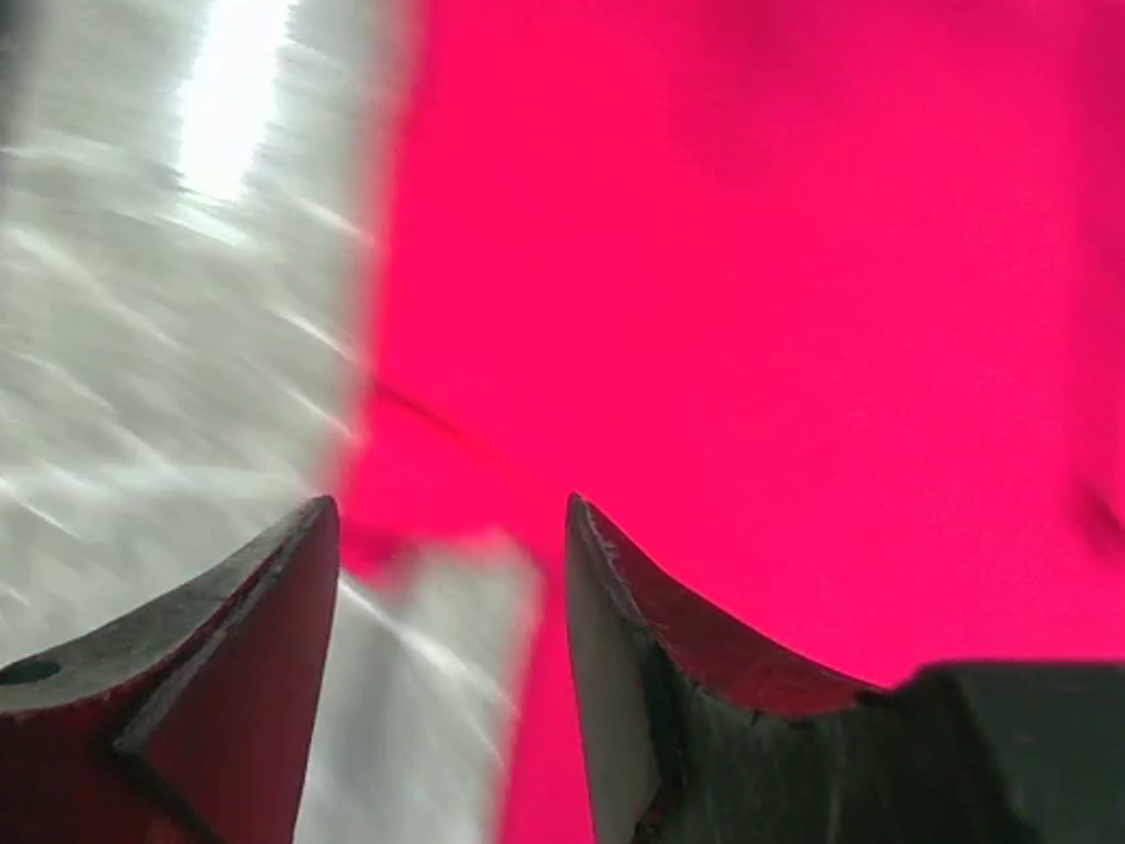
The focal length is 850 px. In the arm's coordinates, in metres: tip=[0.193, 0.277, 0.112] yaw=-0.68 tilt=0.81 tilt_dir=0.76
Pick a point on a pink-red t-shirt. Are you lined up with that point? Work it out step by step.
Pink-red t-shirt: at (808, 226)
Spot straight below the gripper: (417, 455)
Error right in the image ≈ 0.117 m
Error up in the image ≈ 0.069 m
Image right, in the arm's axes = (cos(yaw), sin(yaw)) = (cos(-0.68), sin(-0.68)) = (0.778, -0.629)
Image up, in the arm's axes = (-sin(yaw), cos(yaw)) = (0.629, 0.778)
Move = error right · image right + error up · image up = 0.117 · (0.778, -0.629) + 0.069 · (0.629, 0.778) = (0.134, -0.020) m
New position = tip + move = (0.193, 0.277) + (0.134, -0.020) = (0.327, 0.257) m
Distance to move = √(0.134² + (-0.020)²) = 0.135 m
Lined up (within 0.02 m)? 0.135 ≥ 0.02, so no
